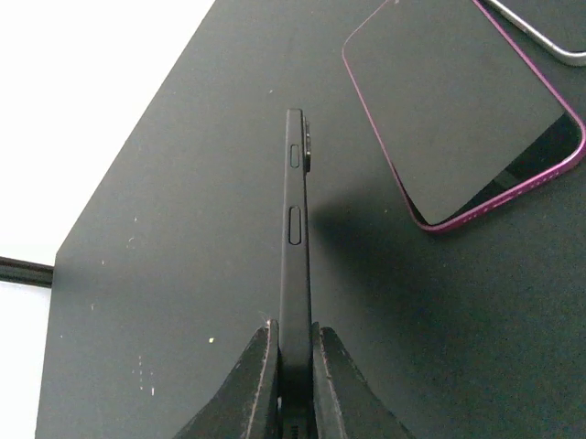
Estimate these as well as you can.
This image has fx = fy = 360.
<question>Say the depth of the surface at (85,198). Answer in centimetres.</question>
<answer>58.4 cm</answer>
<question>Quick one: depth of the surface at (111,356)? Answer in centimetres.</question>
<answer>35.6 cm</answer>
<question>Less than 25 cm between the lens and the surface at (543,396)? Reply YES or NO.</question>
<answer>YES</answer>
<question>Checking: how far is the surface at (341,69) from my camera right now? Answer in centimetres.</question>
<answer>24.0 cm</answer>
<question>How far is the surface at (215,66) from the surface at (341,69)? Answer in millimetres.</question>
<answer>200 mm</answer>
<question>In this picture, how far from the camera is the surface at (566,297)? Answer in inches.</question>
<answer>4.8 in</answer>
